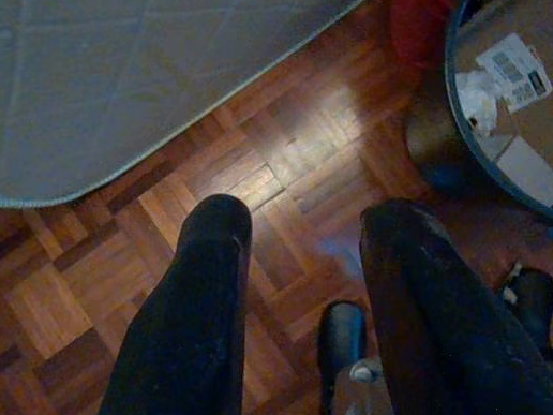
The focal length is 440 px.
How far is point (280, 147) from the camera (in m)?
0.676
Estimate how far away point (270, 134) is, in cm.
67.7
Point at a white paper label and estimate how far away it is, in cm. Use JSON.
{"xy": [514, 68], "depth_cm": 48.6}
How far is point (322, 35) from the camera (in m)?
0.674
